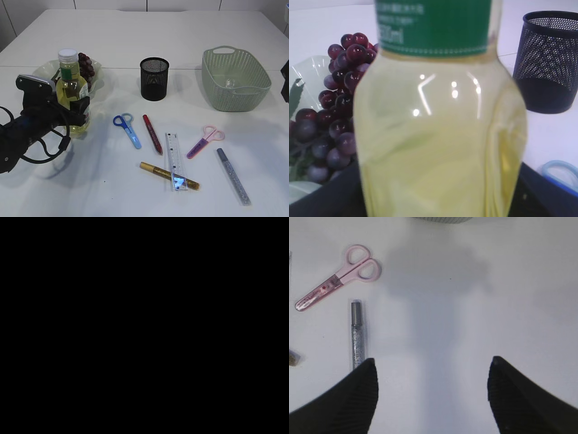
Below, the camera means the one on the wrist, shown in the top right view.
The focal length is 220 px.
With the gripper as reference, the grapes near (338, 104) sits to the left.
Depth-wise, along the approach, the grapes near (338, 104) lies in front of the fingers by 3.4 in.
